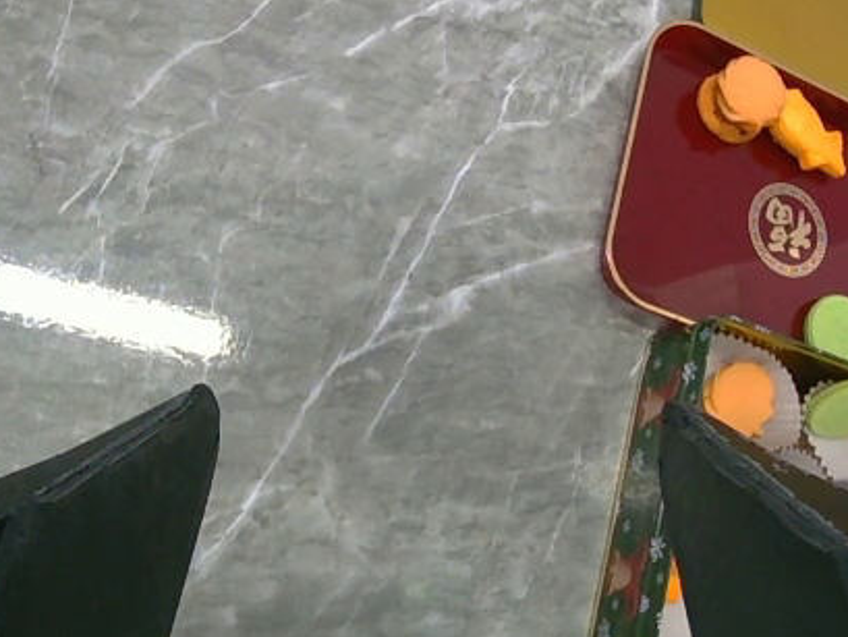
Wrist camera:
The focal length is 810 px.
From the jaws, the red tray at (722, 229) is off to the right as seen in the photo.
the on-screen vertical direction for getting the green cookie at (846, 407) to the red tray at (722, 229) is up
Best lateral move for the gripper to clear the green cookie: left.
